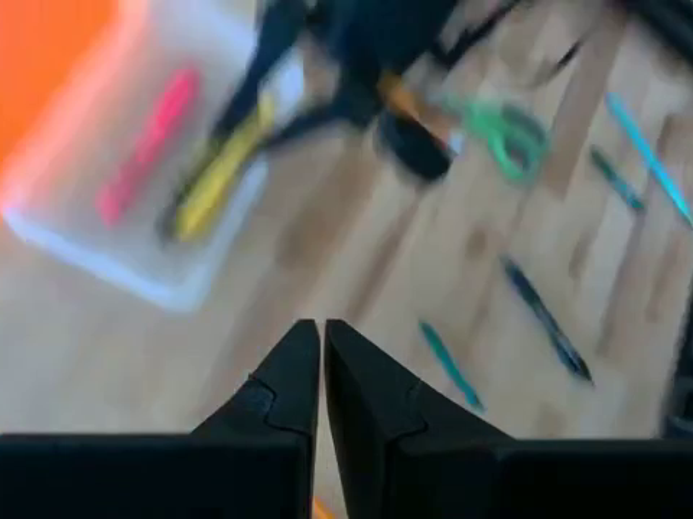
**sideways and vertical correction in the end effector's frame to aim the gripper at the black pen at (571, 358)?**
right: 258 mm and down: 175 mm

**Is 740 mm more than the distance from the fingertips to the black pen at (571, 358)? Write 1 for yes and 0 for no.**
1

